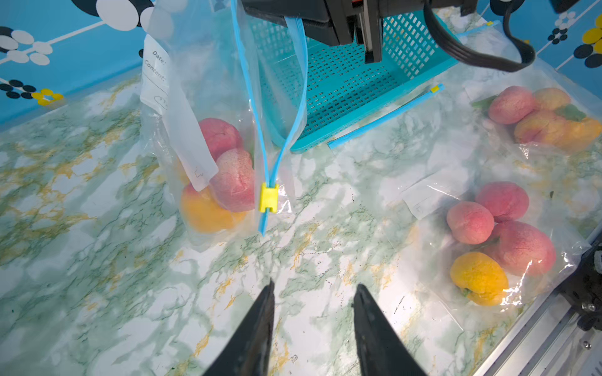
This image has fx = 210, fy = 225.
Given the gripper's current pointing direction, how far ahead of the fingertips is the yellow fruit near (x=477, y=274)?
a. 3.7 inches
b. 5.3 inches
b.
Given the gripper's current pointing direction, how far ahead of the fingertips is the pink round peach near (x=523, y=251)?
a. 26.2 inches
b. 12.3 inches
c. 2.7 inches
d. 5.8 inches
d.
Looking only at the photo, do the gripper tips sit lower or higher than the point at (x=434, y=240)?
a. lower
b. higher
a.
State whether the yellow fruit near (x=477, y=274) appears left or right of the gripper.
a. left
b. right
b.
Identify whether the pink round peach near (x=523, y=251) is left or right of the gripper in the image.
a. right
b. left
a.
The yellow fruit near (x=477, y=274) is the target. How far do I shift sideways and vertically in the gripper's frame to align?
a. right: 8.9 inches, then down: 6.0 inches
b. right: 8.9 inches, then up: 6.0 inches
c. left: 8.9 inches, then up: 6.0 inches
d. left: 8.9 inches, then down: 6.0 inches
a.
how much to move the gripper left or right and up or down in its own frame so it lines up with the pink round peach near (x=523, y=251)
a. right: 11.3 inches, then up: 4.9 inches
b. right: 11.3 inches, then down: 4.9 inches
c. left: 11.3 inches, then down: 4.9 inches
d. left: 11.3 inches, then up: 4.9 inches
b.
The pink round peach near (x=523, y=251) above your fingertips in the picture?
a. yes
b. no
a.
